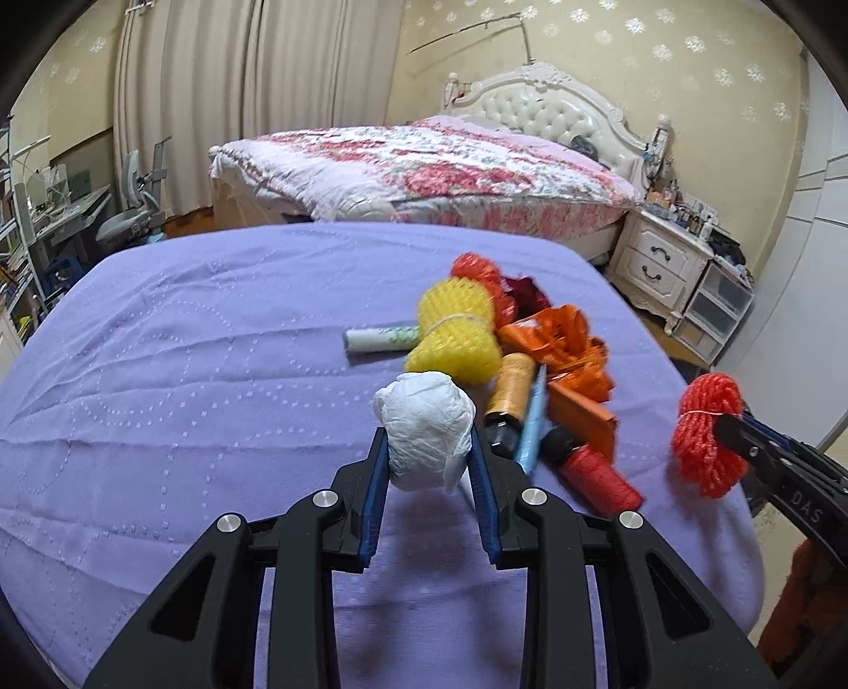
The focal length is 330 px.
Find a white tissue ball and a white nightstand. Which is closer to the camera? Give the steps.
White tissue ball: pixel (425, 415), depth ≈ 10.6 cm
White nightstand: pixel (657, 264), depth ≈ 137.3 cm
Depths: 10.6 < 137.3
Closer to the camera: white tissue ball
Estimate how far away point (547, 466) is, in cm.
17.1
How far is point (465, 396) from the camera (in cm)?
11.3
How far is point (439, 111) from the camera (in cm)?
236.3
